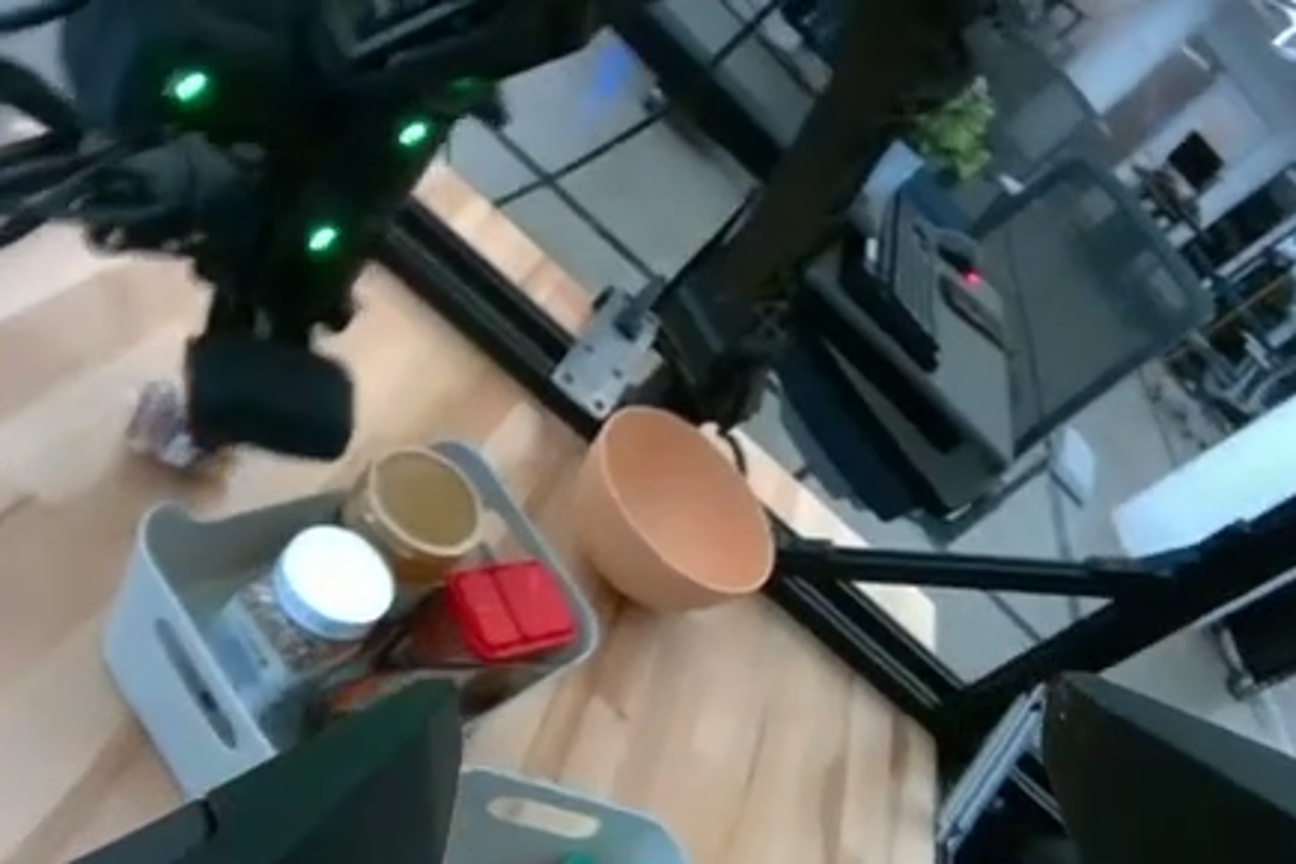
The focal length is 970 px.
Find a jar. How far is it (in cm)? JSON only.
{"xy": [293, 624], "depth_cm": 36.5}
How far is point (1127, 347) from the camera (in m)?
2.049
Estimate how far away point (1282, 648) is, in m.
4.143
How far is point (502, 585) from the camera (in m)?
0.467
